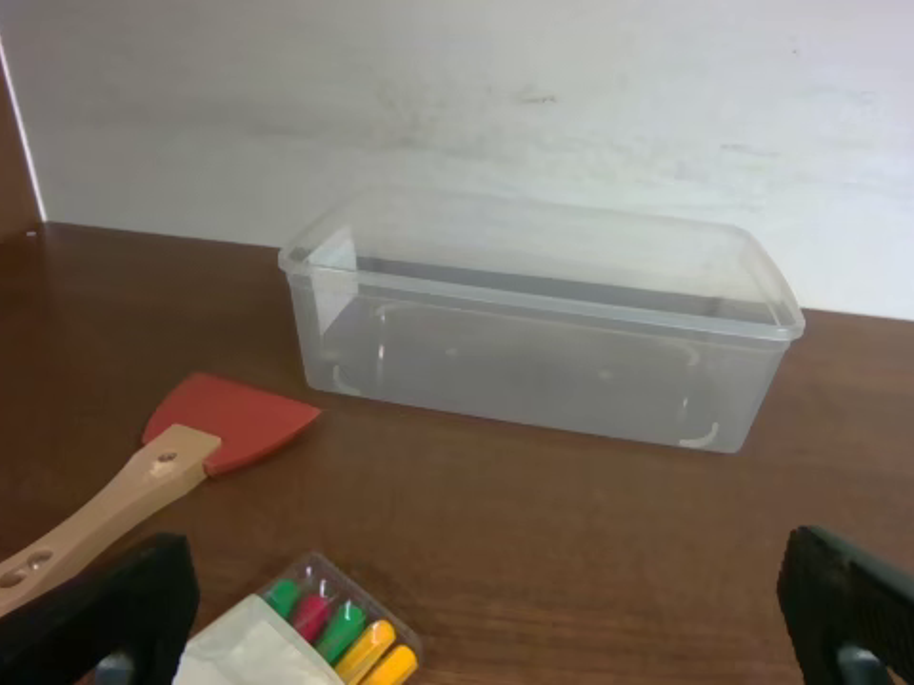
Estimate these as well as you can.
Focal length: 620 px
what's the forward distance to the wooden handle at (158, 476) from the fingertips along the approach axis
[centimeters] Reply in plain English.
19.0 cm along the approach axis.

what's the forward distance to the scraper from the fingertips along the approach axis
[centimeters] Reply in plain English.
24.4 cm along the approach axis.

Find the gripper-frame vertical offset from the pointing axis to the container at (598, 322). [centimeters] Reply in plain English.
The up/down move of the end effector in its own frame that lines it up with the container at (598, 322) is 7.1 cm down.

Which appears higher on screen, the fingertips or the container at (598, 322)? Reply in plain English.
In the camera image, the container at (598, 322) appears higher than the fingertips.

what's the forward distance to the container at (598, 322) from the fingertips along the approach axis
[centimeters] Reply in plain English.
24.9 cm along the approach axis.

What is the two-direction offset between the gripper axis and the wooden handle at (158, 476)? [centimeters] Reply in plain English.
It's 17.7 cm to the left and 13.4 cm down in the gripper's frame.

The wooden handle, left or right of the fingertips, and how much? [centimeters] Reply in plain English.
Estimate: 17.7 cm to the left.

